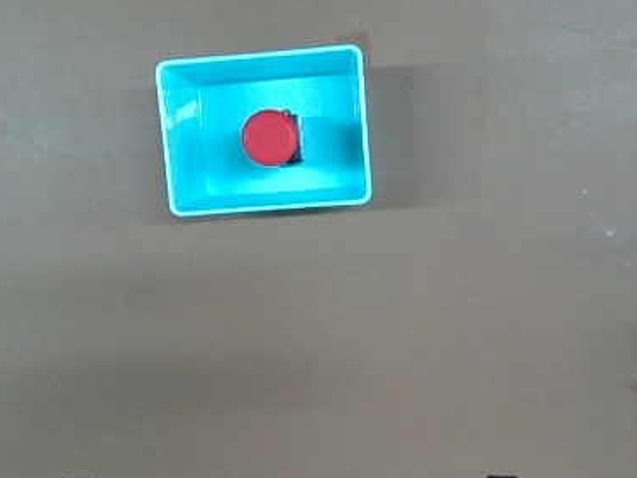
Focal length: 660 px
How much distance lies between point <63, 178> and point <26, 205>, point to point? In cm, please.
~4.0 centimetres
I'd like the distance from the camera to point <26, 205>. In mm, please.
~553 millimetres
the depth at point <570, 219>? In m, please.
~0.512 metres
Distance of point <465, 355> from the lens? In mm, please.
~533 millimetres
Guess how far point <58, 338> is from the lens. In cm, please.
~56.4 centimetres
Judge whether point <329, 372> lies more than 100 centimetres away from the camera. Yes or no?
no
